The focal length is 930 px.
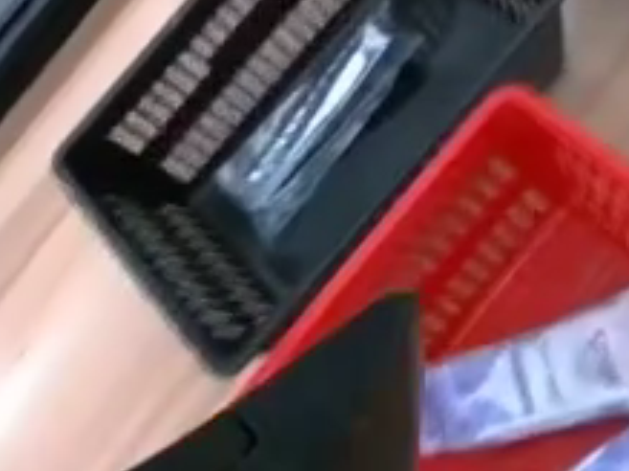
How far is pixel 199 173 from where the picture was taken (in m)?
0.36

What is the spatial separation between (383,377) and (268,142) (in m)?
0.27

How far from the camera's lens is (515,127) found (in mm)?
254

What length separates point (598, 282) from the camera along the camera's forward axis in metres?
0.28

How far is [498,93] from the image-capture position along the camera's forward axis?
9.77 inches

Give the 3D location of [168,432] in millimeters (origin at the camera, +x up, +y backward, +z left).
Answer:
(-69, -347, 49)

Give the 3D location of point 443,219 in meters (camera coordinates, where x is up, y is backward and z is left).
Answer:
(0.004, -0.262, -0.037)

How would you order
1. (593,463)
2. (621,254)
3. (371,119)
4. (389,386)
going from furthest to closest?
(371,119), (621,254), (593,463), (389,386)

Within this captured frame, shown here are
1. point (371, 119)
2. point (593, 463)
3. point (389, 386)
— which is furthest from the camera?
point (371, 119)

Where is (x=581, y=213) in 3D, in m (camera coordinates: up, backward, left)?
(0.006, -0.277, -0.082)

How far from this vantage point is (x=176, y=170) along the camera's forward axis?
1.172 ft

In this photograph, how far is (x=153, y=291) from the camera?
0.30 m

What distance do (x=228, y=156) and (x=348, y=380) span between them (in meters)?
0.28

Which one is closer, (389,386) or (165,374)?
(389,386)

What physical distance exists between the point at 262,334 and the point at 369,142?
0.302ft

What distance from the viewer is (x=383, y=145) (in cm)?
32.9

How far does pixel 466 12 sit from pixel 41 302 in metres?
0.20

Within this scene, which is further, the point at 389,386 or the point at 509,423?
the point at 509,423

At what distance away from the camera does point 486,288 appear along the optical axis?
0.952 ft

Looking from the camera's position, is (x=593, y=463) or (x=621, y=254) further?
(x=621, y=254)

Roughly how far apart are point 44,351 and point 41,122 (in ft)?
0.34

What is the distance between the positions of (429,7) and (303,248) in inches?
3.89

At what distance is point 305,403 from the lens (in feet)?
0.26
